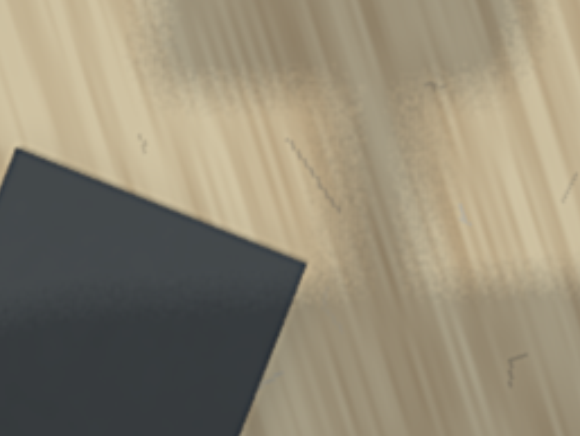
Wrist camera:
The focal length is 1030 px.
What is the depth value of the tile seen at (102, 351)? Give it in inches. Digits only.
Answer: 7.1
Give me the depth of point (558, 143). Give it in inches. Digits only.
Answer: 7.9
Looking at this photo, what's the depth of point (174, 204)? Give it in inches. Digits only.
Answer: 7.4
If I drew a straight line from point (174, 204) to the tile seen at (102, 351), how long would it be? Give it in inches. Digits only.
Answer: 1.2
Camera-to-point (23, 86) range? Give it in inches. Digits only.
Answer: 7.3
